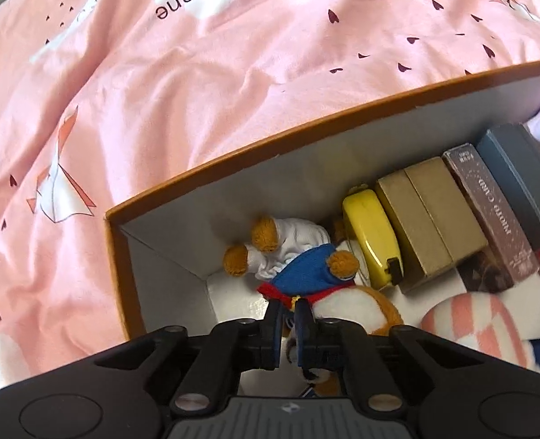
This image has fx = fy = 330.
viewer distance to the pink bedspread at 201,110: 25.5 cm
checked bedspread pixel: Not in view
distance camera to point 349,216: 17.6 cm
